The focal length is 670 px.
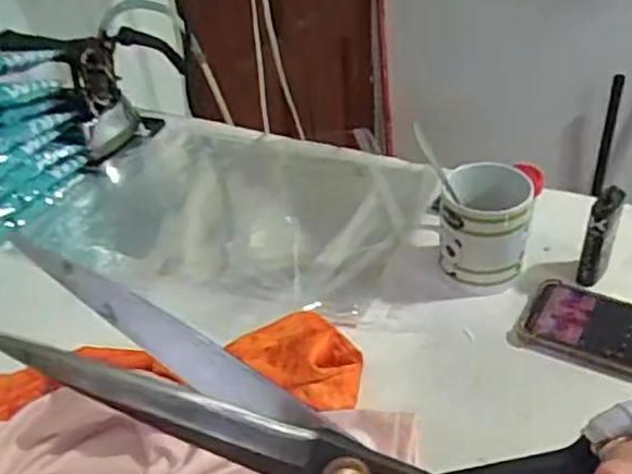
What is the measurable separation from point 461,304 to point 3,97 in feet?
1.706

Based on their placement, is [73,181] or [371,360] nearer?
[371,360]

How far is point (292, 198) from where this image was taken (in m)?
0.745

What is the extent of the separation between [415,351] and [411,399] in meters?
0.057

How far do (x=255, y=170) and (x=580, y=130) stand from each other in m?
1.403

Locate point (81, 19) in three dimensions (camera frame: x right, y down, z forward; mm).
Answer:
(-355, -323, 1061)

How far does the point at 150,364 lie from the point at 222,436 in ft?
1.032

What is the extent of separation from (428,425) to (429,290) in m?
0.167

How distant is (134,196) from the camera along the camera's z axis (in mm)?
882

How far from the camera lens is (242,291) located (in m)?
0.641

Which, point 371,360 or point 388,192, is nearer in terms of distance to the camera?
point 371,360

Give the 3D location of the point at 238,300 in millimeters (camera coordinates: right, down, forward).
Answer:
(-75, 63, 640)

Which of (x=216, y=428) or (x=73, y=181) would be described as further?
(x=73, y=181)

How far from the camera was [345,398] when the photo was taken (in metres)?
0.520

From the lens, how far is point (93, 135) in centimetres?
86.1

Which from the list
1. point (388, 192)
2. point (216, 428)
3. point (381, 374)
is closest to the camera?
point (216, 428)

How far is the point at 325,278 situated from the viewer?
659 mm

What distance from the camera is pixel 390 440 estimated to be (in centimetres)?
49.1

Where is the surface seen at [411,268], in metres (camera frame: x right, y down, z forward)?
(0.095, 0.034, 0.664)

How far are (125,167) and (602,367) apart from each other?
0.618 meters

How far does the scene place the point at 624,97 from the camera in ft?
5.481

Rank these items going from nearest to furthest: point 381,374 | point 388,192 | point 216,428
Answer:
point 216,428, point 381,374, point 388,192

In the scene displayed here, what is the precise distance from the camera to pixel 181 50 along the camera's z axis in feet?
3.119
